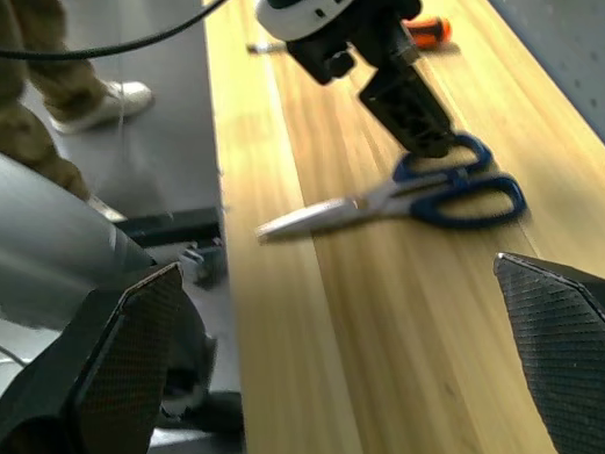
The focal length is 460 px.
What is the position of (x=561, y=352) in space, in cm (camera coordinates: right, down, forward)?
(4.5, 2.2, 7.8)

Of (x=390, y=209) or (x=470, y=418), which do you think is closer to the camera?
(x=470, y=418)

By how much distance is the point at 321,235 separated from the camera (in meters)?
0.29

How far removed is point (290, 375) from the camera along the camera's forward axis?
0.757ft

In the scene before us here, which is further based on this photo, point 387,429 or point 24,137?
point 24,137

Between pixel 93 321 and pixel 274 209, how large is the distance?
23.4cm

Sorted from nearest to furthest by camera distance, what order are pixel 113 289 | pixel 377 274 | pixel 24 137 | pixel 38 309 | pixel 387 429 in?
1. pixel 113 289
2. pixel 387 429
3. pixel 377 274
4. pixel 38 309
5. pixel 24 137

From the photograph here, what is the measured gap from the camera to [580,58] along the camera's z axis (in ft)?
1.23

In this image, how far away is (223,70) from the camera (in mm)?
403

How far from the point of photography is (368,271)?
0.27 meters

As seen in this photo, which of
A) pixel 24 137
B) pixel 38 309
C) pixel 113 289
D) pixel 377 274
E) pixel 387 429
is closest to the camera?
pixel 113 289

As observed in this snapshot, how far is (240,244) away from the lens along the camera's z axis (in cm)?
28.2

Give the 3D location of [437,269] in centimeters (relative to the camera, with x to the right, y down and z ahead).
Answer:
(8.1, 2.6, 27.6)

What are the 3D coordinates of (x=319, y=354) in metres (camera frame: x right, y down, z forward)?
(0.009, 0.067, 0.239)

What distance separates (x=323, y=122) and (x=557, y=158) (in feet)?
0.58

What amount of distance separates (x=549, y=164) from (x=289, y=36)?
224 mm

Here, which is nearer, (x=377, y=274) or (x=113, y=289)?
(x=113, y=289)

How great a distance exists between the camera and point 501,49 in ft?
1.41

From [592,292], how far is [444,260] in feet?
0.70

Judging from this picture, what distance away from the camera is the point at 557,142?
0.35 metres

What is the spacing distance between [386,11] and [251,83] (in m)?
0.18

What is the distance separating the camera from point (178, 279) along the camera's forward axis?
9.8cm

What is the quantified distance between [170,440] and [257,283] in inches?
27.30
